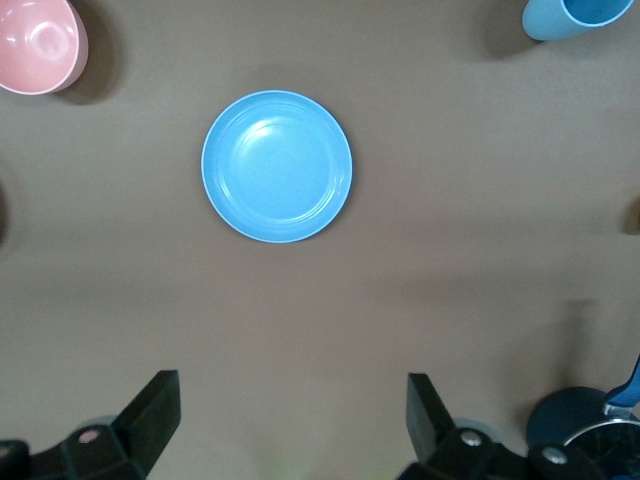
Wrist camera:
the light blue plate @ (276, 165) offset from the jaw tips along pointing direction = 38 centimeters
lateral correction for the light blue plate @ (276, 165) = left
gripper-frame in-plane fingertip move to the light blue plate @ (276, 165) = 5 centimeters left, 12 centimeters up
